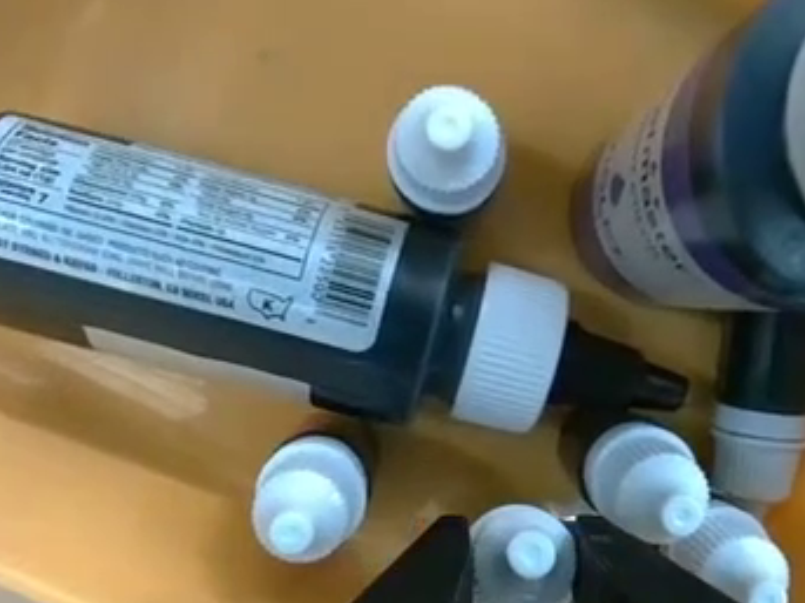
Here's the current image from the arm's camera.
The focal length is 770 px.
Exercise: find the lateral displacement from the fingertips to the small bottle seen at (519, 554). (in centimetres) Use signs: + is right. -0.2
